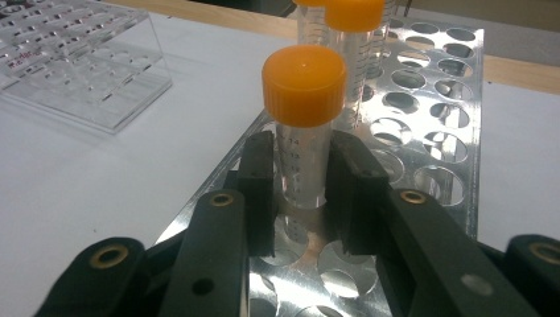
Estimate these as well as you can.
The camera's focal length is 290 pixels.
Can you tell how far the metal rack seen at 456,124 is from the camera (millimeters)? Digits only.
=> 136
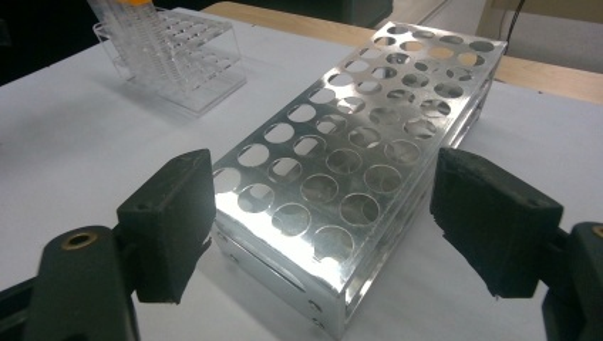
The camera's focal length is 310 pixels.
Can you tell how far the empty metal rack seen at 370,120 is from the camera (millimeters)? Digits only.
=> 195
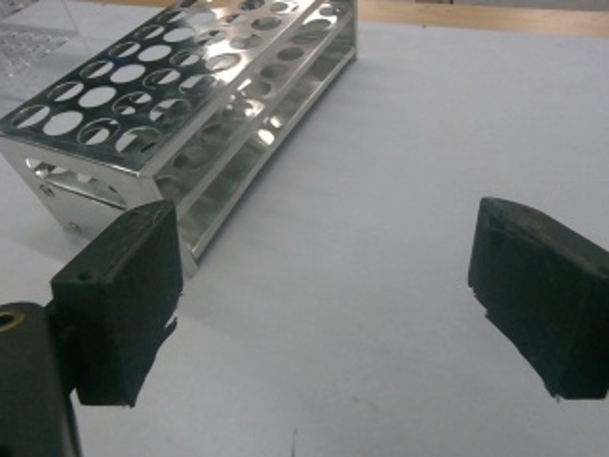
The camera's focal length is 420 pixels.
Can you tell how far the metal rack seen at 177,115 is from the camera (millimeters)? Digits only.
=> 189
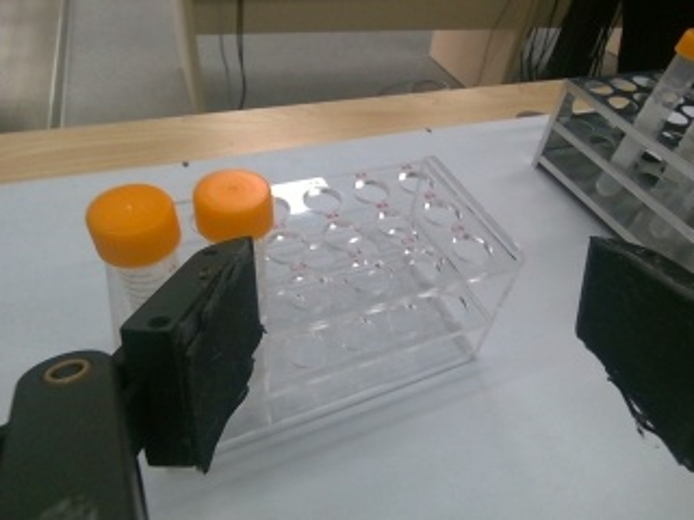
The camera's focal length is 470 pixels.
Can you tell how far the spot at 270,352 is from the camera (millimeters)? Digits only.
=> 185
